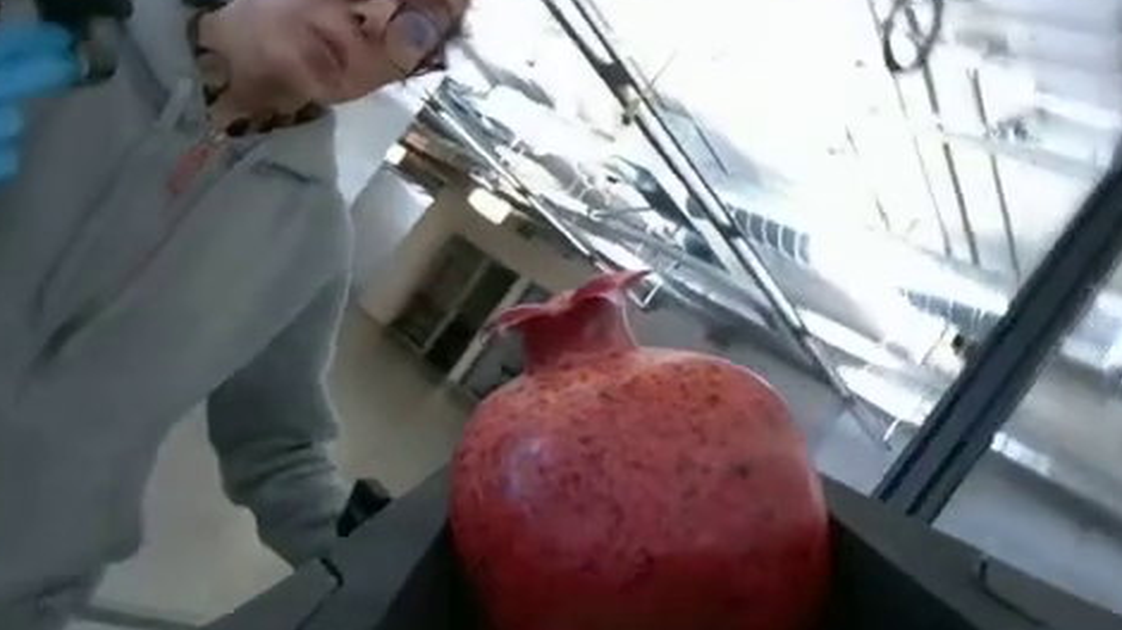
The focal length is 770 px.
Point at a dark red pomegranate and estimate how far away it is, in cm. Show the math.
Pixel: (638, 511)
Edges: (458, 545), (813, 472)
Apparent size = √((813 - 458)² + (545 - 472)²) = 362 px
True size ≈ 3.9 cm
Depth = focal length · true size / apparent size = 770 · 3.9 / 362 = 8.3 cm
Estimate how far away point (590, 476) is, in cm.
7.9
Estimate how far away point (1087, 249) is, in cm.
50.6
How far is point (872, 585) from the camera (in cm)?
7.5
